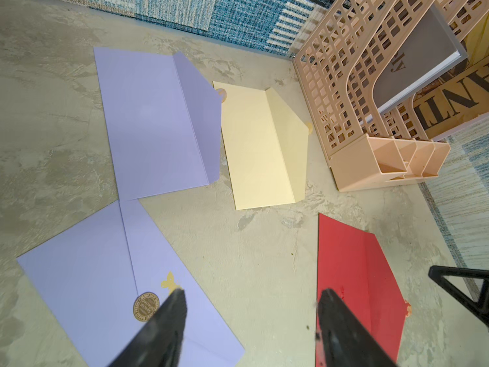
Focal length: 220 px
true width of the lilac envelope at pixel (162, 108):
15.0 cm
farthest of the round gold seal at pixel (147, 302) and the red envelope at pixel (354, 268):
the red envelope
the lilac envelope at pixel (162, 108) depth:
32.1 cm
